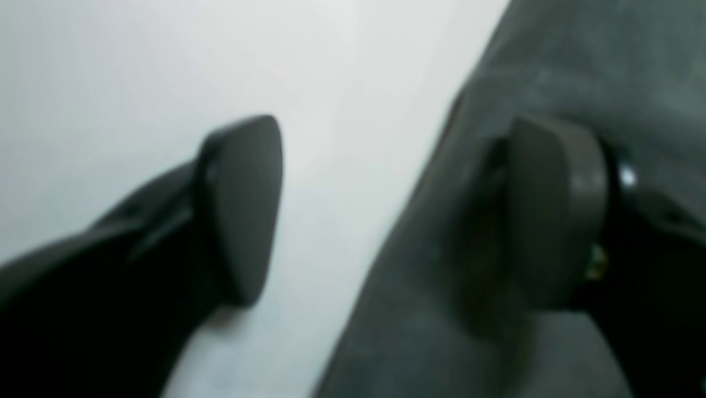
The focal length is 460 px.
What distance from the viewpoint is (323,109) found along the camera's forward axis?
0.124 m

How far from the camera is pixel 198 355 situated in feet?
0.405

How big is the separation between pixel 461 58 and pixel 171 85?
80 mm

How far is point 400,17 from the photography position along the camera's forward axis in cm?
12.6

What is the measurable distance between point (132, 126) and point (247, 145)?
38 mm

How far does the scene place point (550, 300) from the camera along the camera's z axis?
8.6 centimetres

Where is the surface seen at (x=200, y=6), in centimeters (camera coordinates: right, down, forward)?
(-3.5, -4.5, 10.9)

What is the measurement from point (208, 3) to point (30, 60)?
3.8 centimetres

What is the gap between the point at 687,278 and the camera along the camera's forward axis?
6.4 centimetres

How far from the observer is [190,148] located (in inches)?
4.52

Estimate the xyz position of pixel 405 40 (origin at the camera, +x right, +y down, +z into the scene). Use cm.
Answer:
(1.5, -4.5, 12.8)

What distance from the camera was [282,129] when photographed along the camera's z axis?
121mm

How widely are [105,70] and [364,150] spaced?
6.4 cm

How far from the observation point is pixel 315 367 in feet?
0.439
